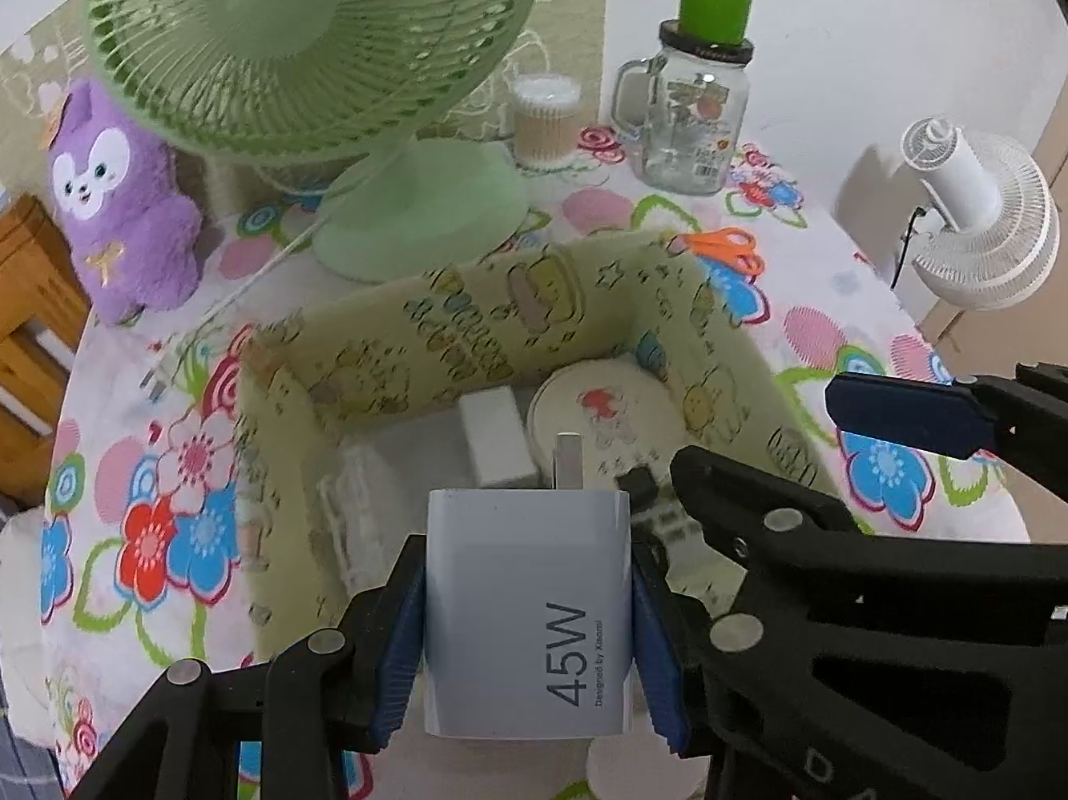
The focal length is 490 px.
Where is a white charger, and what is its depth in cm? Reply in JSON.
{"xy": [528, 616], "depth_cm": 9.7}
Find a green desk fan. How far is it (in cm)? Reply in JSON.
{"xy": [315, 22], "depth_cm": 13.0}
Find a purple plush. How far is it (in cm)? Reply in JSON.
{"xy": [127, 222], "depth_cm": 25.8}
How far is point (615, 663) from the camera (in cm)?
9.4
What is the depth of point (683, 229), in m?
0.345
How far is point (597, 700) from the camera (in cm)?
9.1
